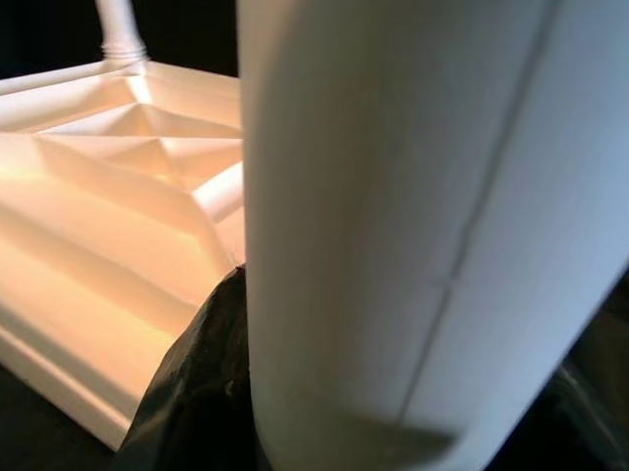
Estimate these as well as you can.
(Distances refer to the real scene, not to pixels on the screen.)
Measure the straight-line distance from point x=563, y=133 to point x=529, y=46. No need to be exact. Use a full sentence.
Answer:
The real-world distance between point x=563, y=133 and point x=529, y=46 is approximately 1 cm.
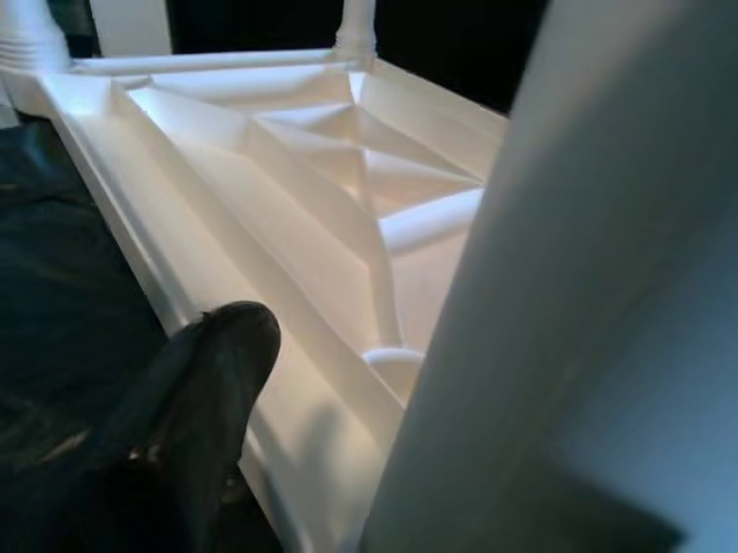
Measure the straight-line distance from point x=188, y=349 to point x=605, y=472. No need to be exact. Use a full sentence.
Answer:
The real-world distance between point x=188, y=349 and point x=605, y=472 is approximately 6 cm.
